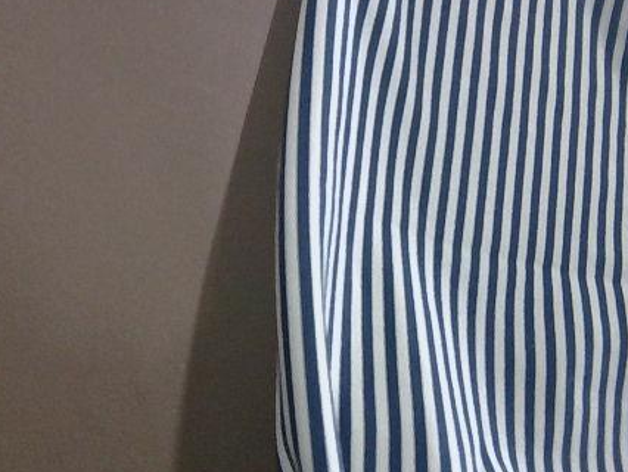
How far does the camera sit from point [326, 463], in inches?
6 inches
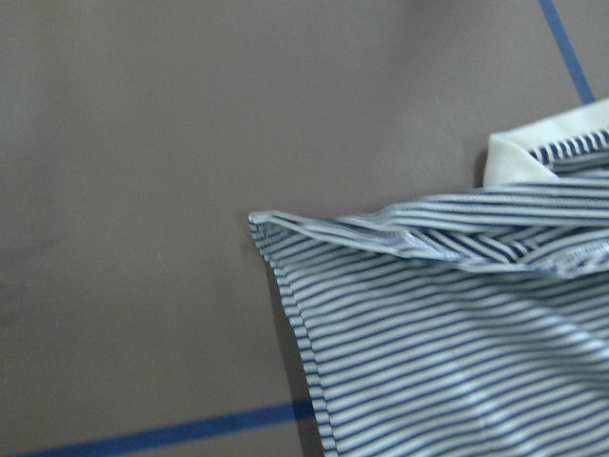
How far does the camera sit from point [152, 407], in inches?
9 inches
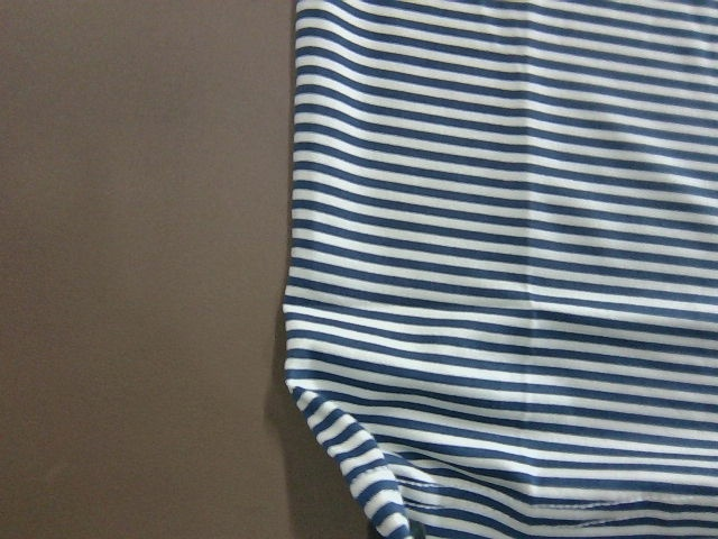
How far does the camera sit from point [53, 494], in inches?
6 inches
